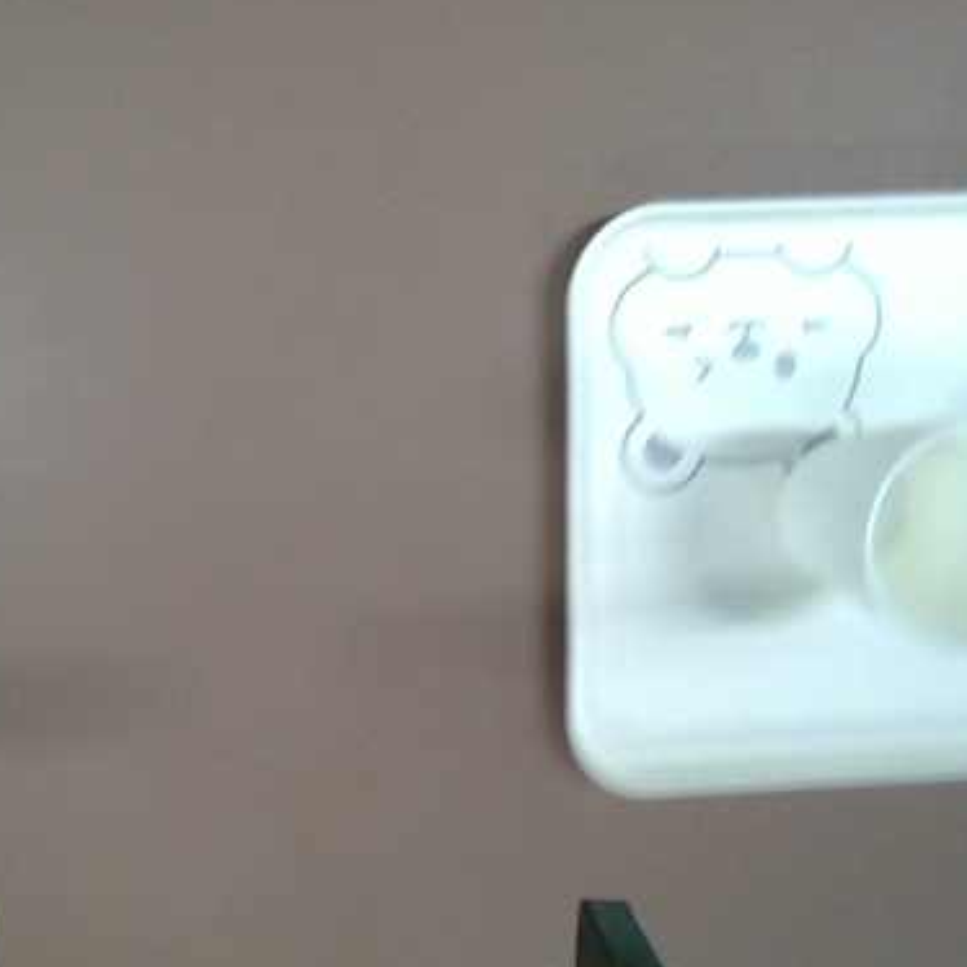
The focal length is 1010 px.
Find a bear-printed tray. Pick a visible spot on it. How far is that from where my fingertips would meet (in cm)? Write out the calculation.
Where the fingertips would meet: at (281, 953), depth ≈ 16.4 cm
Bear-printed tray: at (740, 332), depth ≈ 37.3 cm
Ahead = object depth - fingertip depth = 37.3 - 16.4 = 20.9 cm
Right of the fingertips ≈ 15.8 cm
Down from the fingertips ≈ -15.3 cm
Straight-line distance = √(ahead² + right² + down²) = √(20.9² + 15.8² + (-15.3)²) = 30.3 cm
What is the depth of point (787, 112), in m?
0.36
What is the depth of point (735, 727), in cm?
40.1
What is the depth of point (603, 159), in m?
0.36
